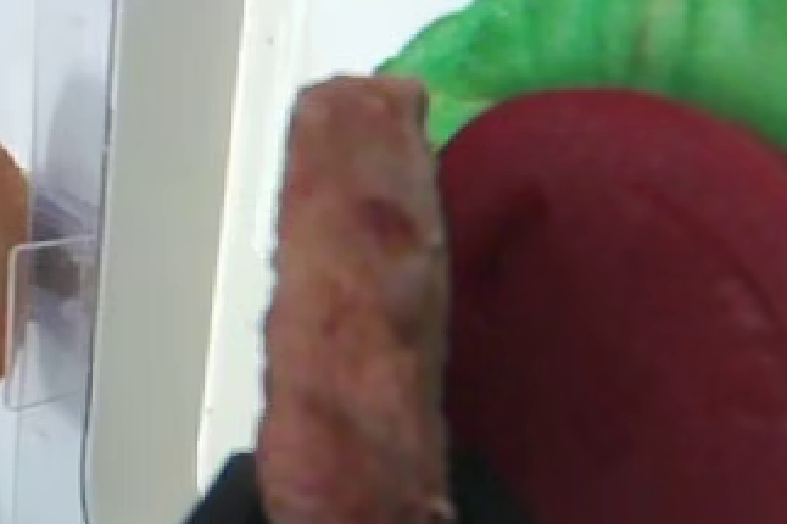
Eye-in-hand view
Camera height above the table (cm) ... 15.1
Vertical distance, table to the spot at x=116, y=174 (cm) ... 2.2
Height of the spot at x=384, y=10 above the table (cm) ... 0.0
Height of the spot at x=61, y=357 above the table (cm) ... 0.0
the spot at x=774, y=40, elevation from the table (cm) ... 2.0
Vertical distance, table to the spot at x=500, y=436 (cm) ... 3.0
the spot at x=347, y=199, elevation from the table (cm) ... 7.9
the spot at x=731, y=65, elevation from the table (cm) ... 2.0
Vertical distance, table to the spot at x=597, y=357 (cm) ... 3.0
